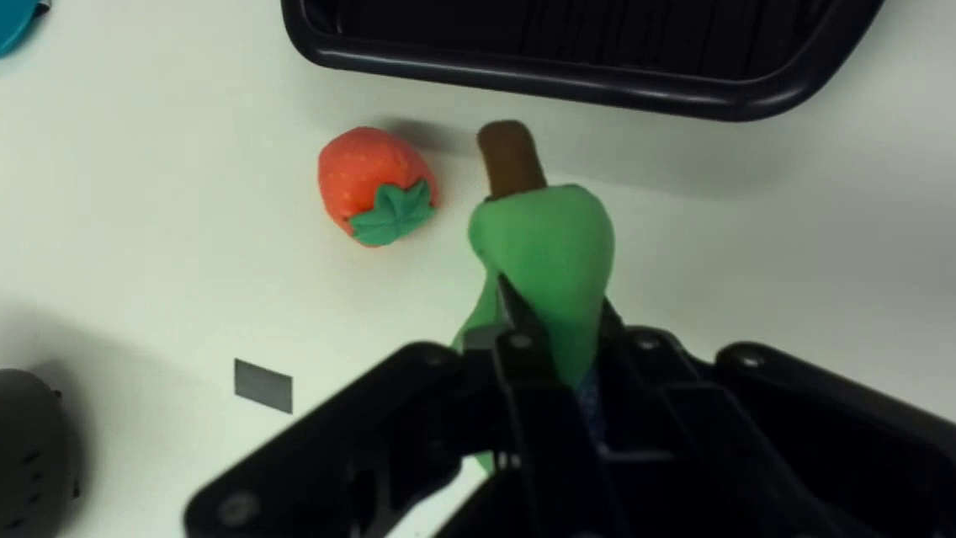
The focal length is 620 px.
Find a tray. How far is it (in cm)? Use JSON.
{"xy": [528, 79], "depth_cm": 24.6}
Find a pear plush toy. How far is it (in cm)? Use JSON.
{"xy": [549, 242], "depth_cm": 14.2}
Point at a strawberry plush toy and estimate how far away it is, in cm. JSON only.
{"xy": [359, 173], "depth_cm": 25.5}
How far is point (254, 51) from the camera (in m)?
0.33
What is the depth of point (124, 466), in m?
0.34
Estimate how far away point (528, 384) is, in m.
0.11
